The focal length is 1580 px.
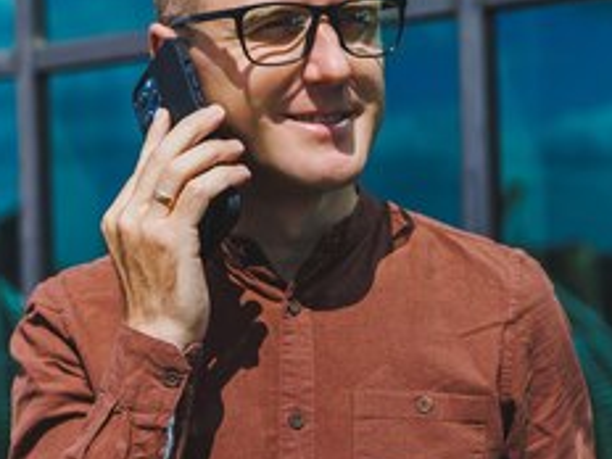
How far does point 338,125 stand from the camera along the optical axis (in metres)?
1.81

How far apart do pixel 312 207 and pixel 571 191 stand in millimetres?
1997

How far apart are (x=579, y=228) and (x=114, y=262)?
2258 mm

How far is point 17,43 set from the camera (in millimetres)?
3932

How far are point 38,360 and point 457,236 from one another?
0.54 metres

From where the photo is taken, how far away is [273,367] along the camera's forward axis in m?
1.86

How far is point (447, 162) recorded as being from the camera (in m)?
3.45

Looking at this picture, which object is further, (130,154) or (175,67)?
(130,154)

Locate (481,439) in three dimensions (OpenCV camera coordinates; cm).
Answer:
(21, 25, 184)

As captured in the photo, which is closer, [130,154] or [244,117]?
[244,117]

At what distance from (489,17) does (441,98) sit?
234 mm

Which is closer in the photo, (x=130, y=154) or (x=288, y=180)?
(x=288, y=180)

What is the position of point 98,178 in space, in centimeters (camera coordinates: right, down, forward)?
(-50, -12, 389)

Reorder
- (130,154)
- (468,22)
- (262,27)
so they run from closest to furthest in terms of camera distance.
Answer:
(262,27) < (468,22) < (130,154)

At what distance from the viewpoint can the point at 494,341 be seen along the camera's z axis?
73.9 inches

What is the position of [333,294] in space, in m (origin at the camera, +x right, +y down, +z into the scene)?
(0.03, 0.08, 1.90)

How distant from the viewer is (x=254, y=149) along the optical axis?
184cm

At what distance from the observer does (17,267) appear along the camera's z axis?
3985 millimetres

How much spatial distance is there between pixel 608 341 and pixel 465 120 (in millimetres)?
997

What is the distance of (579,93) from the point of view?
146 inches

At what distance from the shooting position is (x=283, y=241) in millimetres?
1915

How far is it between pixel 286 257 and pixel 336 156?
177 mm

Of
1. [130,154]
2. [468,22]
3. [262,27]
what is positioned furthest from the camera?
[130,154]
